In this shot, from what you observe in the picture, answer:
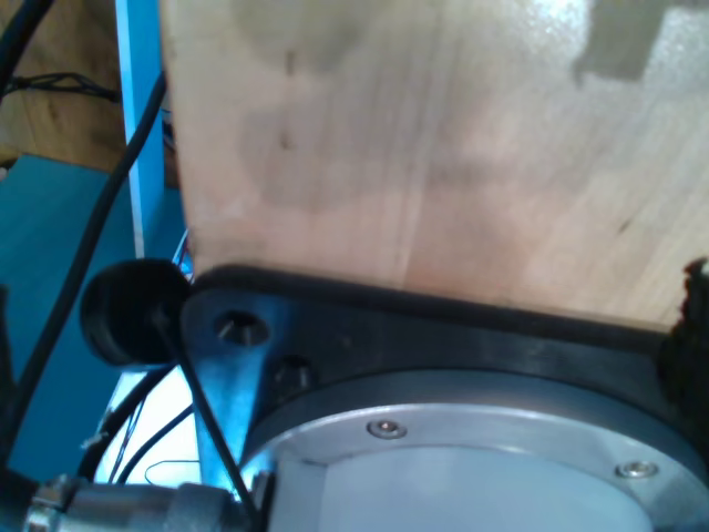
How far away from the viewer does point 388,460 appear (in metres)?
0.143

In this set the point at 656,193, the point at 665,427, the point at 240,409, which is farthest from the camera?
the point at 240,409

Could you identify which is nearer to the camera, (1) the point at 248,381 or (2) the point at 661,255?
(2) the point at 661,255

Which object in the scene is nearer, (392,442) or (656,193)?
(656,193)

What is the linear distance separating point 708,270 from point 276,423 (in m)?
0.092

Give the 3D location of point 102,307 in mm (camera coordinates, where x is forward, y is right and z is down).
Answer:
(145, -53, 8)

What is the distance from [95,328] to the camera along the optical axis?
145mm

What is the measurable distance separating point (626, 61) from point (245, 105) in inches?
2.29

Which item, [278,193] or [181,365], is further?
[181,365]

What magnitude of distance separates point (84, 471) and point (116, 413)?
20mm

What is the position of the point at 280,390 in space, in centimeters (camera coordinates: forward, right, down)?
(15.4, -1.6, 2.7)

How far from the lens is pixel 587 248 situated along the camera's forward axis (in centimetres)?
12.4

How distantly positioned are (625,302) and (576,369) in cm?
1.7

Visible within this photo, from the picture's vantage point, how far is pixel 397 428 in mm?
143

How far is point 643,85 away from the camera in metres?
0.100

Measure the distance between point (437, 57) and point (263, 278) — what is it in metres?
0.058

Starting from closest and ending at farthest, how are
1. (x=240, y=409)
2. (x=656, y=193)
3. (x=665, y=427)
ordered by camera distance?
(x=656, y=193)
(x=665, y=427)
(x=240, y=409)

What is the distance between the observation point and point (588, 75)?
0.100 m

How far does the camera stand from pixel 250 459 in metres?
0.159

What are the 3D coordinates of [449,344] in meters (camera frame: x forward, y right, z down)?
(0.138, 0.020, 0.015)

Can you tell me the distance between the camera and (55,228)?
1.218 m

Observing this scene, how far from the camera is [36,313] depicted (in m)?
1.121

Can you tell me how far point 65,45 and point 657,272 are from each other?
3.816 feet
